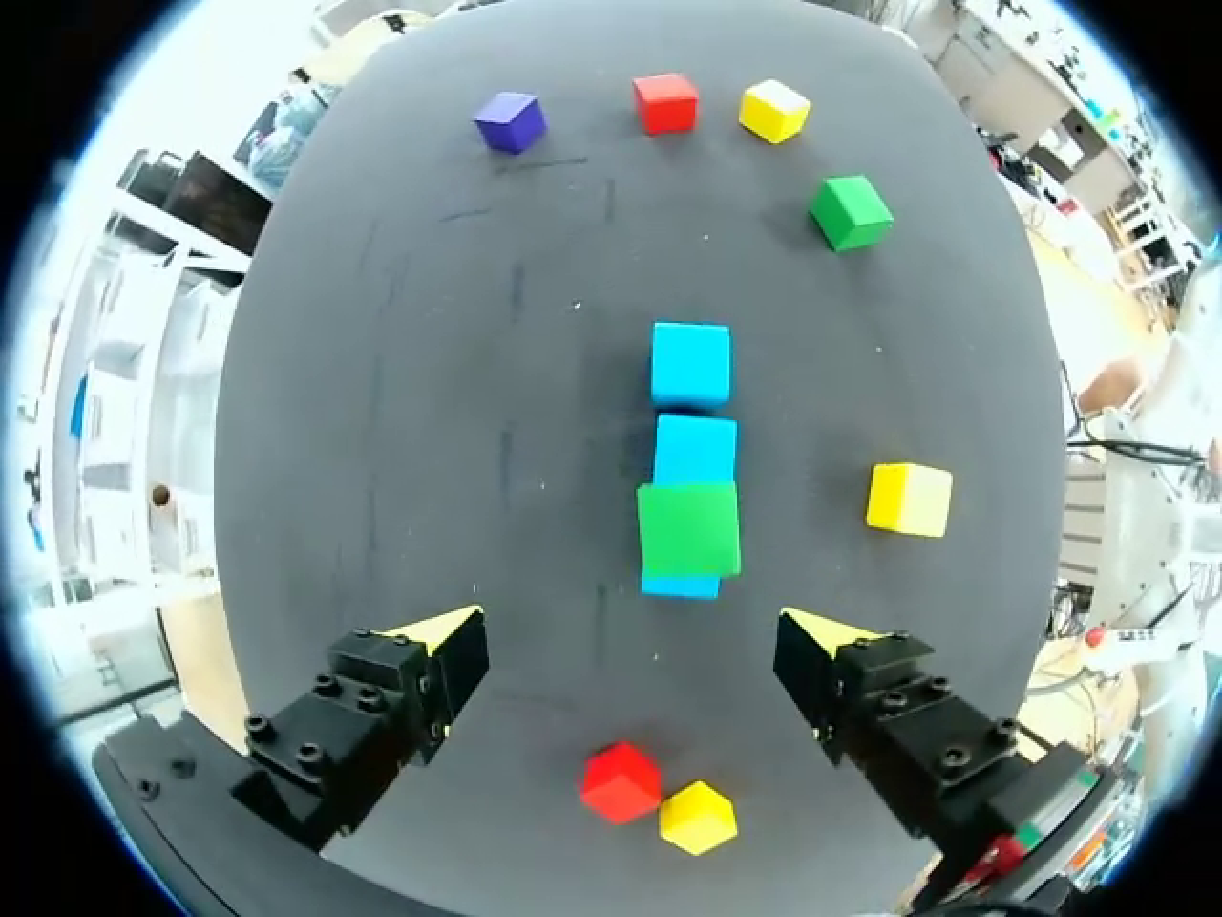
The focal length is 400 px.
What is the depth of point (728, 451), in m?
0.15
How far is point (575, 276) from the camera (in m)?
0.18
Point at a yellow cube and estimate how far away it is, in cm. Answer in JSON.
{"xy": [909, 495], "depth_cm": 14.2}
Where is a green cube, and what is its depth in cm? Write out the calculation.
Pixel: (690, 520)
Edges: (640, 531), (738, 529)
Span in pixels = √((738 - 640)² + (531 - 529)²) = 98 px
Real span ≈ 3.0 cm
Depth = focal length · real span / span in pixels = 400 · 3.0 / 98 = 12.2 cm
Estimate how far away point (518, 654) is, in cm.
18.2
